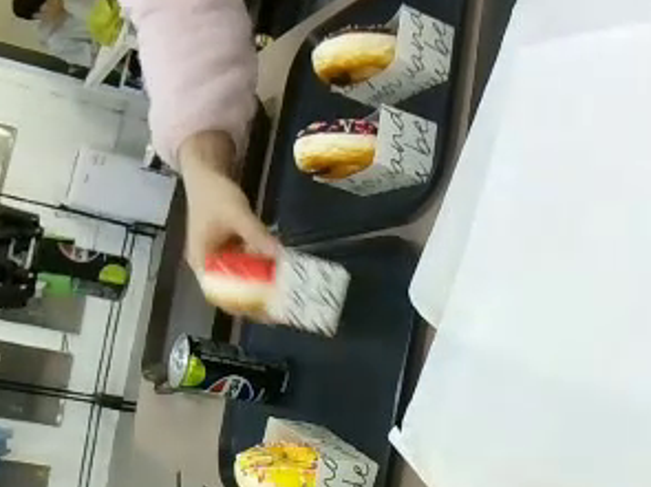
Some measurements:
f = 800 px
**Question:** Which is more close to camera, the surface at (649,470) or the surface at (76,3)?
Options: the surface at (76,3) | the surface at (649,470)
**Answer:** the surface at (649,470)

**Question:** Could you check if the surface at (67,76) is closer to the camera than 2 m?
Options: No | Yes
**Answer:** No

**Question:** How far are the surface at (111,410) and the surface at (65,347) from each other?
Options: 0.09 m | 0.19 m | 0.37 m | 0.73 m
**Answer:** 0.37 m

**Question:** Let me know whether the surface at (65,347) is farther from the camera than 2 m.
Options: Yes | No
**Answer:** Yes

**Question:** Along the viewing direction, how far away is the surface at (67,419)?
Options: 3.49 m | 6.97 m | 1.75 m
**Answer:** 3.49 m

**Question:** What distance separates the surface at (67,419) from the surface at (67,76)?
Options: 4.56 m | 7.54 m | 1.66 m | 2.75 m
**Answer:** 1.66 m

